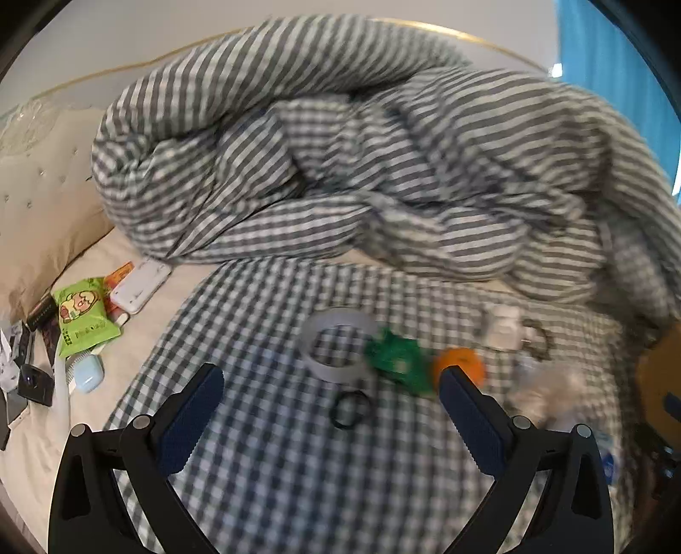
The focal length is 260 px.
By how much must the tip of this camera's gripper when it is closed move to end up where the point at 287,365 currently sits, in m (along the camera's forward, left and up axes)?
(0.137, 0.045, -0.042)

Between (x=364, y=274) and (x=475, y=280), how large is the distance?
0.171 meters

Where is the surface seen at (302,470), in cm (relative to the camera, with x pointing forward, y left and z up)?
(18.4, 2.4, -15.0)

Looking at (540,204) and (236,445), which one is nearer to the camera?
(236,445)

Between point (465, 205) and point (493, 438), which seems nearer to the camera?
point (493, 438)

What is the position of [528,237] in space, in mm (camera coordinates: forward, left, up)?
(312, -301, 84)

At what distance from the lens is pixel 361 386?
0.247 m

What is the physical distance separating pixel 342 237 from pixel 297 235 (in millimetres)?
61

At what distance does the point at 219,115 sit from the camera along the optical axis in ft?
0.819

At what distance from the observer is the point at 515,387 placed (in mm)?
234

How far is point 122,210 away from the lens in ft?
0.776

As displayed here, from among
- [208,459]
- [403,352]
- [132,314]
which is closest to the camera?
[208,459]

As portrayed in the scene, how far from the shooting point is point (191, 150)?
0.262 metres

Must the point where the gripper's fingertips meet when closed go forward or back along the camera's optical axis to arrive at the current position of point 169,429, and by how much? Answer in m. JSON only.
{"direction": "back", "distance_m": 0.067}

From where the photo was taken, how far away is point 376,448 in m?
0.196

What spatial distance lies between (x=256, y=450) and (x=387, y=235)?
0.983 ft

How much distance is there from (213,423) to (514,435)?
0.237 meters

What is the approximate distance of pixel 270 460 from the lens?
18.8cm

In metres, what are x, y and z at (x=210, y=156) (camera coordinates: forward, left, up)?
(0.300, 0.165, 0.187)

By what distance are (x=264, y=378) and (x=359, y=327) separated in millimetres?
122

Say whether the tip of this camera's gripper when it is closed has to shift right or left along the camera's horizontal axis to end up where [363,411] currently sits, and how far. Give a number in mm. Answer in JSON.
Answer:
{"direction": "right", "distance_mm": 30}

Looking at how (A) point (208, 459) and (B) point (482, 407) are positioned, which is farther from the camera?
(A) point (208, 459)

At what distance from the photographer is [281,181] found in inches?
13.86

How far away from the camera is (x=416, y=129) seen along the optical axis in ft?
0.886

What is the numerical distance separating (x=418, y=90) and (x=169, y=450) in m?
0.417

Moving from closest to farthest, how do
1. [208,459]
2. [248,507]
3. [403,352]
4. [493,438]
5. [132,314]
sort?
[493,438] → [248,507] → [208,459] → [403,352] → [132,314]

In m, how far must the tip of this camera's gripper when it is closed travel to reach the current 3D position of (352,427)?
0.120
